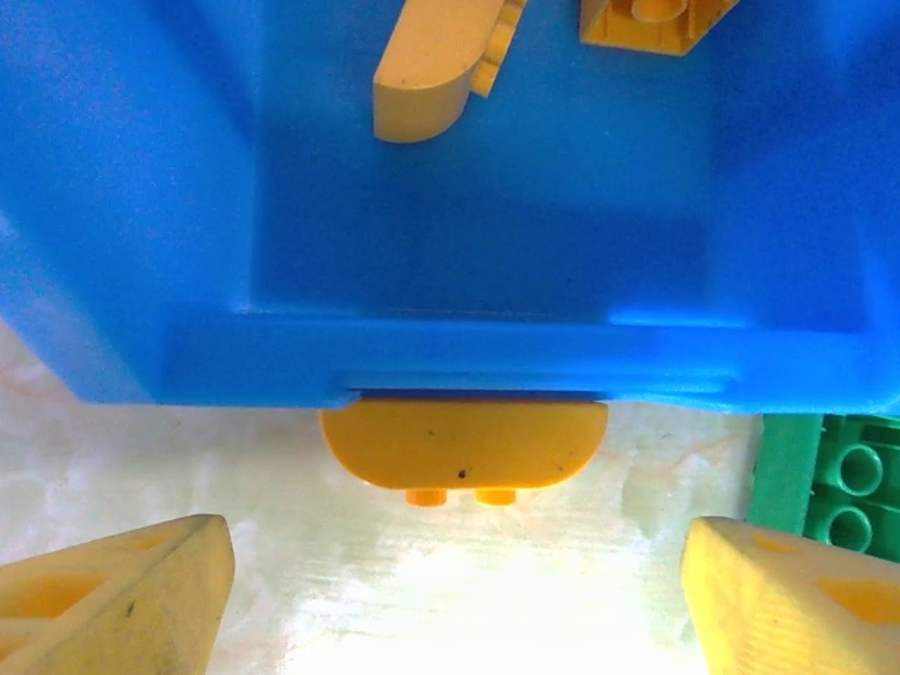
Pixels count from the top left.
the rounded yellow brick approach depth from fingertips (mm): 24
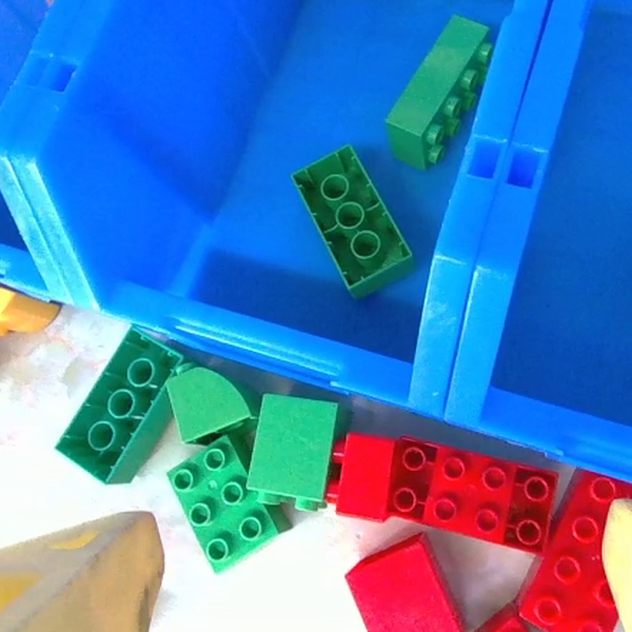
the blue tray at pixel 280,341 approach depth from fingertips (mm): 116
